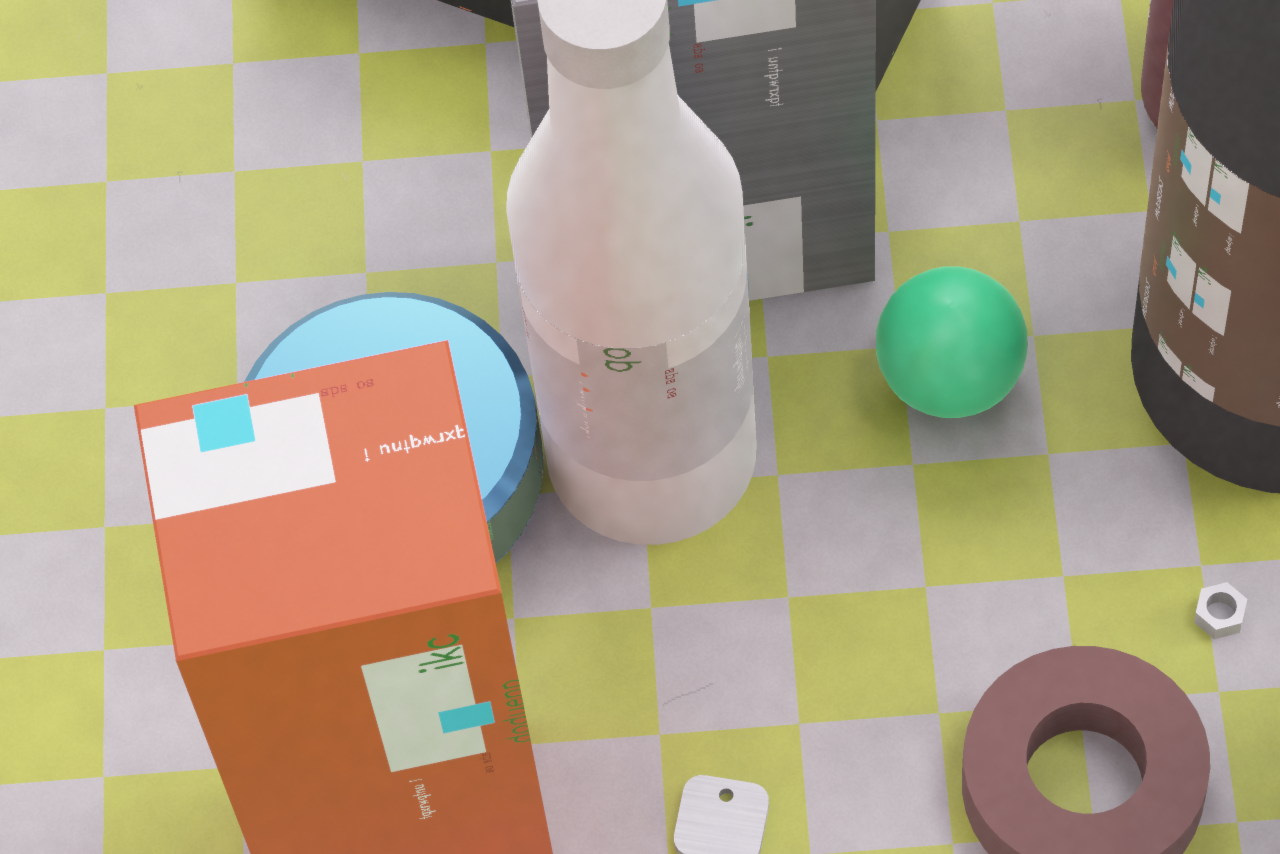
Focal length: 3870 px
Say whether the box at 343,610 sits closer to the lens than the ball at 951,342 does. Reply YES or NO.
YES.
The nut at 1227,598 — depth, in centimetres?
106.8
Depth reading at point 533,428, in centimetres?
107.2
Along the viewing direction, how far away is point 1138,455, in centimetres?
109.4
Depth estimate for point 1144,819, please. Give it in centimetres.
102.3
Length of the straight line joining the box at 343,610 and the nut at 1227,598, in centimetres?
31.8
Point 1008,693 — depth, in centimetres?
104.2
